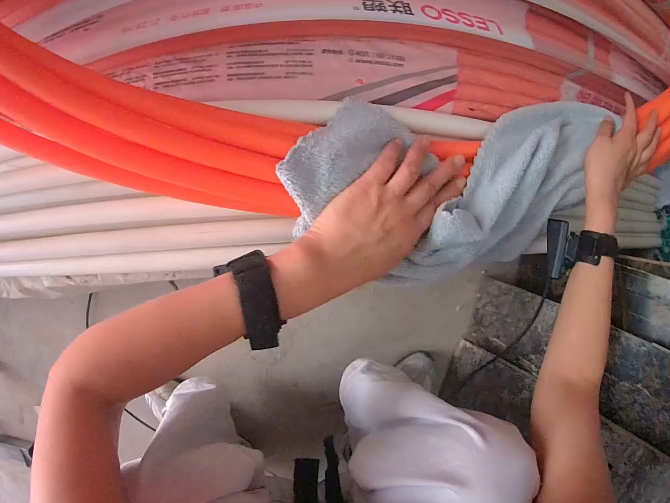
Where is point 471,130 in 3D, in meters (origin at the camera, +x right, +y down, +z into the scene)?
(0.145, -0.125, 0.307)

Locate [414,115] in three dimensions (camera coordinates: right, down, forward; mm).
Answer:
(80, -133, 299)

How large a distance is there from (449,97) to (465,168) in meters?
0.09

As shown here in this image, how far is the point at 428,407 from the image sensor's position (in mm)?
270

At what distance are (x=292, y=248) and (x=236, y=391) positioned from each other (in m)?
0.38

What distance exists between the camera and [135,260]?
12.26 inches

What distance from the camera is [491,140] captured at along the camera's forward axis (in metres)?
0.30

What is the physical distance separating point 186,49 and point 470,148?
28.8 cm

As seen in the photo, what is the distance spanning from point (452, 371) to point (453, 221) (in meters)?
0.40

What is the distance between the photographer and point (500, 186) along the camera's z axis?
0.918 feet

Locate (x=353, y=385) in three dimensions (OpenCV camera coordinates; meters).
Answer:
(0.028, 0.187, 0.435)

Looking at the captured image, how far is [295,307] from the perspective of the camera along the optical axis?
9.19 inches

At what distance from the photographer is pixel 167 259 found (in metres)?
0.32

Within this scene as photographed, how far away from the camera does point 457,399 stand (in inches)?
20.77

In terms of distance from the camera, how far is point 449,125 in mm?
303

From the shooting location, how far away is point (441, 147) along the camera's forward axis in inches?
11.38
